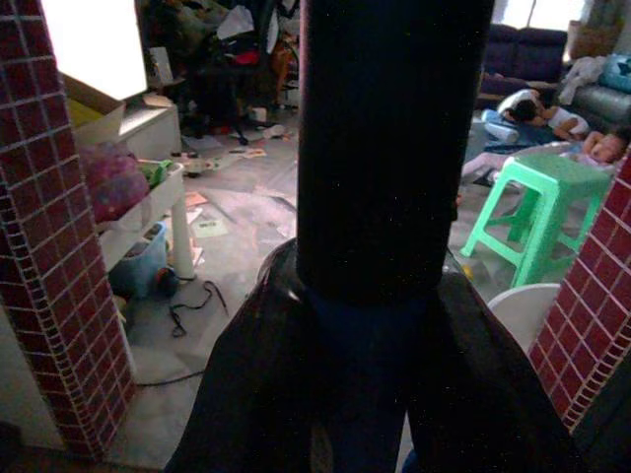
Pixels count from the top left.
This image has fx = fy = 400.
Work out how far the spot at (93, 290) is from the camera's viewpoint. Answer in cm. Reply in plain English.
From the viewpoint of this photo, the spot at (93, 290) is 75.8 cm away.
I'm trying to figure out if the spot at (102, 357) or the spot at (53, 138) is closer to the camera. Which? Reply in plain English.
Weighing the spot at (102, 357) against the spot at (53, 138) for camera distance, the nearer is the spot at (53, 138).
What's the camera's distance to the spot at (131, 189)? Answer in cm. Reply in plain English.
From the viewpoint of this photo, the spot at (131, 189) is 94.4 cm away.
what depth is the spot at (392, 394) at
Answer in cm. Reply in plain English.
The depth of the spot at (392, 394) is 7.4 cm.
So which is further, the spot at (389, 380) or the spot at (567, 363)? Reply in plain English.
For the spot at (389, 380) versus the spot at (567, 363), the deeper object is the spot at (567, 363).
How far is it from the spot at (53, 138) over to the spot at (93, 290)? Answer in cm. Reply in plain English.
The actual distance between the spot at (53, 138) and the spot at (93, 290) is close to 29.3 cm.
